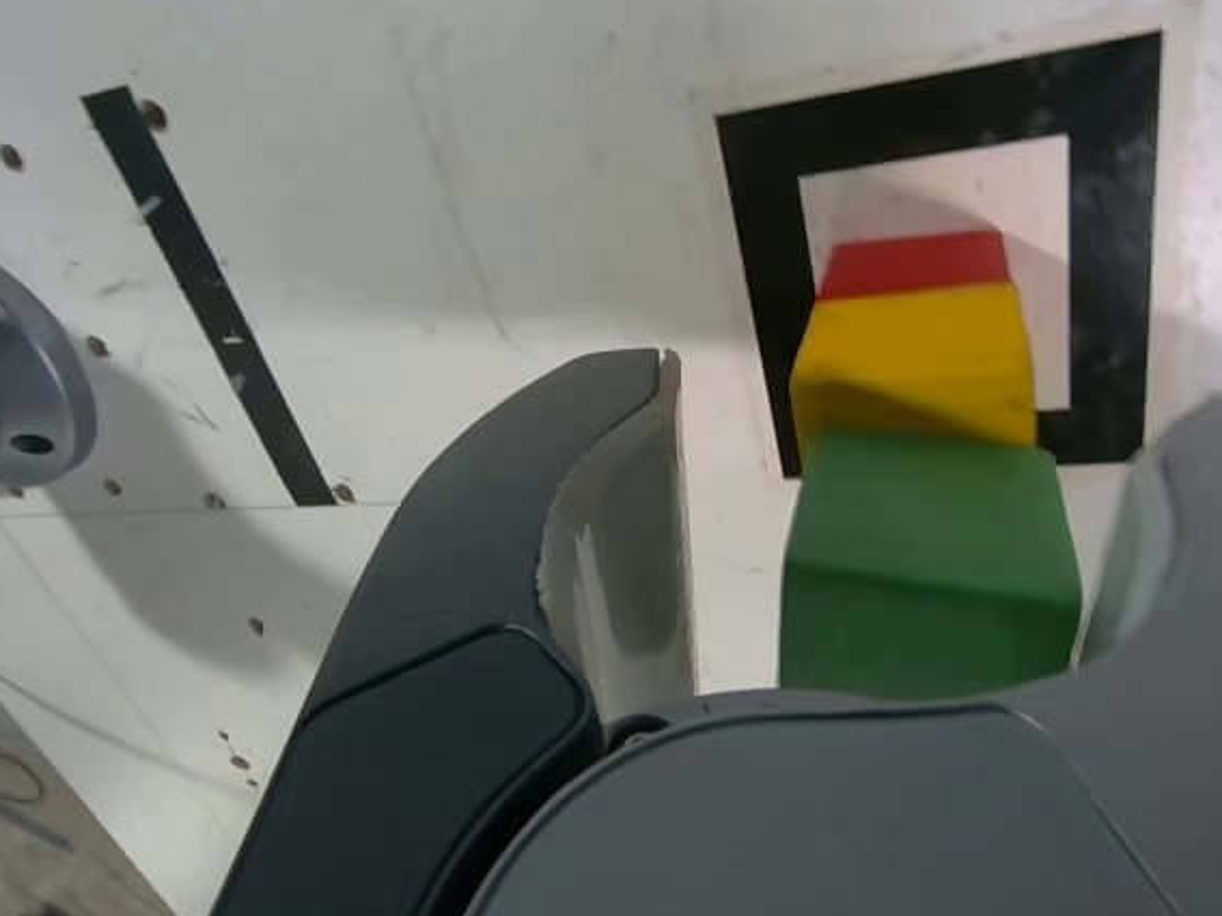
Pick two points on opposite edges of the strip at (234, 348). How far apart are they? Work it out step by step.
True size ~ 14.9 cm
Endpoints: (103, 92), (316, 506)
Size in the image = sqrt((316 - 103)**2 + (506 - 92)**2) = 466 px
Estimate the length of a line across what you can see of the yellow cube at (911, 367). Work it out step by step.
True size ~ 3.9 cm
Endpoints: (795, 372), (1032, 363)
Size in the image = sqrt((1032 - 795)**2 + (372 - 363)**2) = 237 px
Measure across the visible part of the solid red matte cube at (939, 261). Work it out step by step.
True size ~ 3.9 cm
Endpoints: (826, 272), (1004, 255)
Size in the image = sqrt((1004 - 826)**2 + (272 - 255)**2) = 179 px
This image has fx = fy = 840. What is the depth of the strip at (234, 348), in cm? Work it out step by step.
Depth = focal length * true size / size in the image = 840 * 14.9 / 466 = 26.9 cm
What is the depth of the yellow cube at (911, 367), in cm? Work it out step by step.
Depth = focal length * true size / size in the image = 840 * 3.9 / 237 = 13.8 cm
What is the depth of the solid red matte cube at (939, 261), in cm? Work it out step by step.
Depth = focal length * true size / size in the image = 840 * 3.9 / 179 = 18.3 cm
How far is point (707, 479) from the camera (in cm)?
26.2
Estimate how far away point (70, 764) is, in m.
0.487
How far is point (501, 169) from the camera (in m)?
0.228
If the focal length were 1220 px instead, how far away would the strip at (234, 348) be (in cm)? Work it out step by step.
Depth = focal length * true size / size in the image = 1220 * 14.9 / 466 = 39.0 cm
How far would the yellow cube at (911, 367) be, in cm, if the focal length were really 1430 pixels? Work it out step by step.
Depth = focal length * true size / size in the image = 1430 * 3.9 / 237 = 23.5 cm
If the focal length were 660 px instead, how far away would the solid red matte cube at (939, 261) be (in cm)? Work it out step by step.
Depth = focal length * true size / size in the image = 660 * 3.9 / 179 = 14.4 cm
